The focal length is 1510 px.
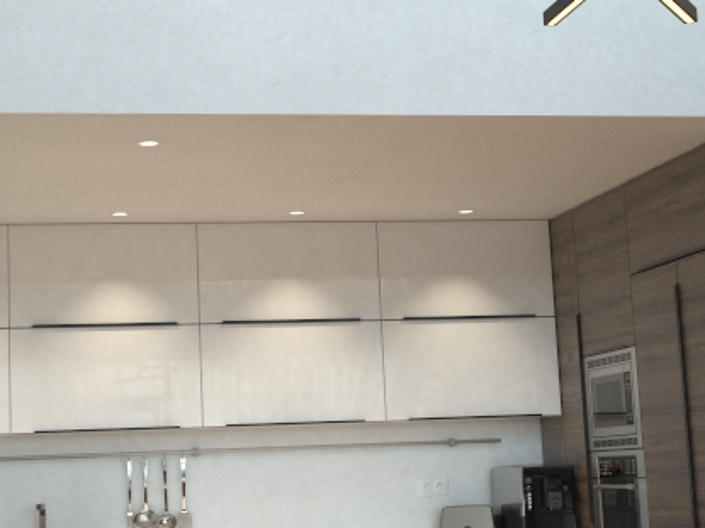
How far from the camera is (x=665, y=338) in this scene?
612 cm

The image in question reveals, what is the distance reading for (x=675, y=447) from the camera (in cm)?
604

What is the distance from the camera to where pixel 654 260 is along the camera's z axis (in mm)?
6195

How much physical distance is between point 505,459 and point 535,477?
0.48 meters

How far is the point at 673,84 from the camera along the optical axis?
209 inches

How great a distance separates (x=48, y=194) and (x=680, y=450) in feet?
8.98

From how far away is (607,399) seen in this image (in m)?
7.65

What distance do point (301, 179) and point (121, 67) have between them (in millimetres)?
1355

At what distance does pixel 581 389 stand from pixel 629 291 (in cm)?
70

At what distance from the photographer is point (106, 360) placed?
22.3ft

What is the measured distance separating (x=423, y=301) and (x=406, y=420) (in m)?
0.57

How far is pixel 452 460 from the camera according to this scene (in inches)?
292

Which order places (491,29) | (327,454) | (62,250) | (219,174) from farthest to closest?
(327,454) → (62,250) → (219,174) → (491,29)

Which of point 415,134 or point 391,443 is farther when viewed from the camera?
point 391,443

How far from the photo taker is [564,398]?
23.6 feet

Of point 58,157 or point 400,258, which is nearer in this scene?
point 58,157

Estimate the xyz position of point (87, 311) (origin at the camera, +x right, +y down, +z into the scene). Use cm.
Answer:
(-120, 22, 680)

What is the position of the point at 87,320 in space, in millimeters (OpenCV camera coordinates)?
(-1203, 254, 6796)

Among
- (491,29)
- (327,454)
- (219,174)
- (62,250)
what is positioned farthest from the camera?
(327,454)

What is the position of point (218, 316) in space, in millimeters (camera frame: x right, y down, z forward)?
(-620, 242, 6929)

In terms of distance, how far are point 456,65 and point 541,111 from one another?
333mm

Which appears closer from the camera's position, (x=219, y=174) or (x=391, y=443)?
(x=219, y=174)

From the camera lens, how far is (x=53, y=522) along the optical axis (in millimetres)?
6943
